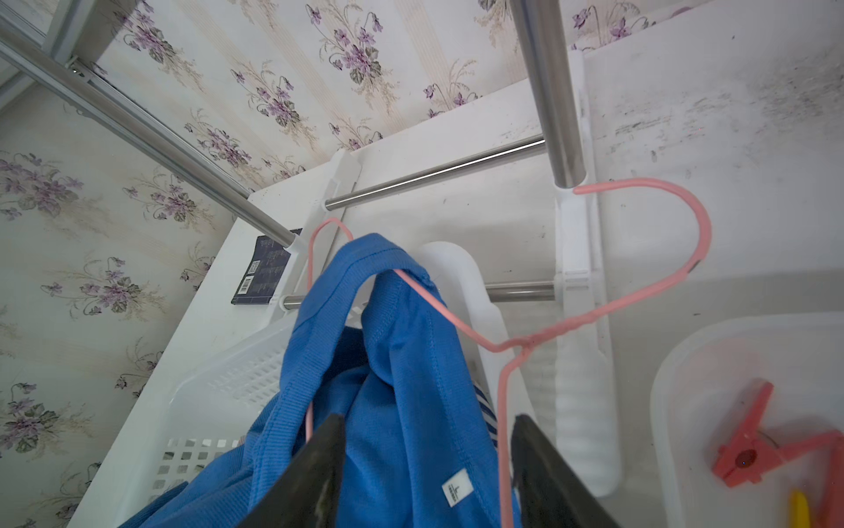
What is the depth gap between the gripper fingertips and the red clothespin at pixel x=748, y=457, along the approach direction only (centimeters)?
3.4
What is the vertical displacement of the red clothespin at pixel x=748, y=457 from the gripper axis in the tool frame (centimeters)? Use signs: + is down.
+6.5
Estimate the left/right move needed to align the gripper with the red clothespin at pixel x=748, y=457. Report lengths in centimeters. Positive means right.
+16.7
